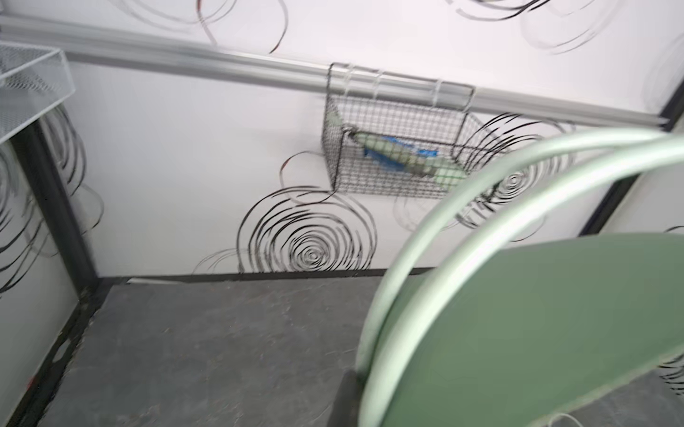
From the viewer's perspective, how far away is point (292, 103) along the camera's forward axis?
0.55m

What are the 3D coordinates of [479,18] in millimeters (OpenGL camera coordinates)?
(231, 306, -502)

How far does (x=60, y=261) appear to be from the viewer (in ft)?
1.99

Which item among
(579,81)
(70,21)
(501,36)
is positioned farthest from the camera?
(579,81)

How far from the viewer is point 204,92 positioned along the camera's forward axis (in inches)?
20.78

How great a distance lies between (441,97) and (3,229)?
27.03 inches

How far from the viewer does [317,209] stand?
69.4 cm

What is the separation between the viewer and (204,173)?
61.2 centimetres

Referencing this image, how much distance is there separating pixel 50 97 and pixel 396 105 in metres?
0.47

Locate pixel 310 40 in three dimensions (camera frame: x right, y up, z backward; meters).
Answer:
(-0.048, 0.255, -0.496)

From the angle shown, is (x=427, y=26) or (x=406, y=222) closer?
(x=427, y=26)

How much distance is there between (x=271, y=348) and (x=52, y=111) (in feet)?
1.62

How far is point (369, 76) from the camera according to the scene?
50.0 centimetres

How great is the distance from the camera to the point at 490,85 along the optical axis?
1.870ft

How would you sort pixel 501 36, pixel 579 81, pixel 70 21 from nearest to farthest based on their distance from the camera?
pixel 70 21, pixel 501 36, pixel 579 81

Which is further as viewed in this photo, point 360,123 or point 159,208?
point 159,208

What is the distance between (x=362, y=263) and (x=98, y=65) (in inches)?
23.63

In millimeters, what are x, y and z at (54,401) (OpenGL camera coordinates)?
(-402, -246, -489)

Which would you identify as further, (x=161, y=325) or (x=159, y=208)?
(x=159, y=208)

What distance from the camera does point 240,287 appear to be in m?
0.68

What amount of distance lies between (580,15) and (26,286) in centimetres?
100.4

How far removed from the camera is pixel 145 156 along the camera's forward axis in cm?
57.9

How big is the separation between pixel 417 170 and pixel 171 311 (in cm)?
51.0
